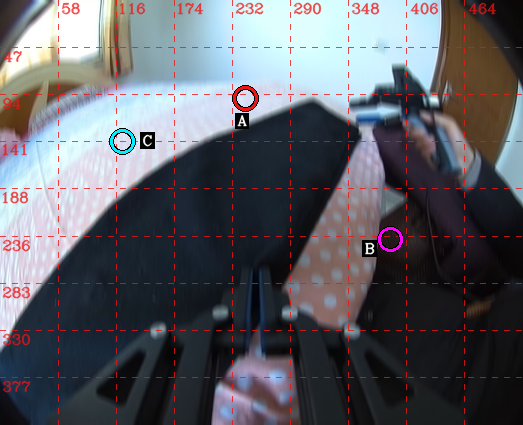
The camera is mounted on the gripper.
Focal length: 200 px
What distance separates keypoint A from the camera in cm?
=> 43.5
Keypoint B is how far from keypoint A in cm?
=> 53.6
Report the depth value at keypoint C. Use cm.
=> 27.2
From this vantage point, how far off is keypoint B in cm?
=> 45.7
